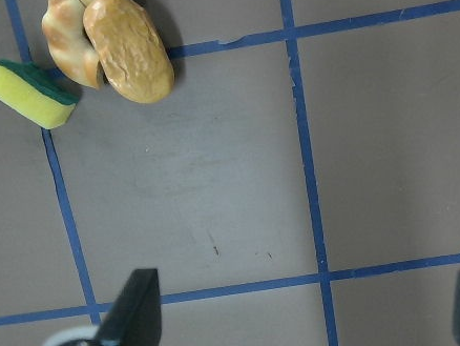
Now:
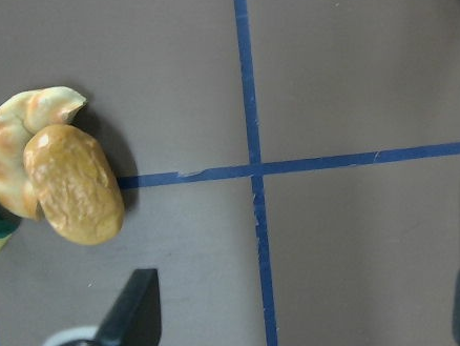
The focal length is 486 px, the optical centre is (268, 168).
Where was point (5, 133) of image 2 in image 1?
[64, 6]
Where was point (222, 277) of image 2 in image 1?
[264, 137]
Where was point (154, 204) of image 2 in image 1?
[199, 72]
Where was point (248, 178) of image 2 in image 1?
[283, 42]
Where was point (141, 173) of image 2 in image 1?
[185, 43]
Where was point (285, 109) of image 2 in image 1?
out of view
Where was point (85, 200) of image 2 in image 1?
[140, 57]
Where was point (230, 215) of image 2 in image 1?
[268, 78]
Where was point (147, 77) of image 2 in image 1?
out of view
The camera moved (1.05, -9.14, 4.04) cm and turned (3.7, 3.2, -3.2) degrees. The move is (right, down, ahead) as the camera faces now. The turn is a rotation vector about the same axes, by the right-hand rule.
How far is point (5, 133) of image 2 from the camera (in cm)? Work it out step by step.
In image 1: (64, 6)
Lens distortion: small
Without the rotation = (64, 6) rotated by (-3.7, -3.2, 3.2) degrees = (44, 25)
Parallax in y = 25 − 133 = -108 px
Pixels from centre = 25 − 168 = -143 px
Depth = (focal length × move down − pixels from centre × move ahead) / parallax = (486 × (-9.14) − (-143) × 4.04) / (-108) = (-4442.04 − (-577.72)) / (-108) = -3864.32 / (-108) = 35.8 cm
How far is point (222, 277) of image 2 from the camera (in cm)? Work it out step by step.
In image 1: (264, 137)
Lens distortion: small
Without the rotation = (264, 137) rotated by (-3.7, -3.2, 3.2) degrees = (238, 167)
Parallax in y = 167 − 277 = -110 px
Pixels from centre = 167 − 168 = -1 px
Depth = (focal length × move down − pixels from centre × move ahead) / parallax = (486 × (-9.14) − (-1) × 4.04) / (-110) = (-4442.04 − (-4.04)) / (-110) = -4438 / (-110) = 40.3 cm
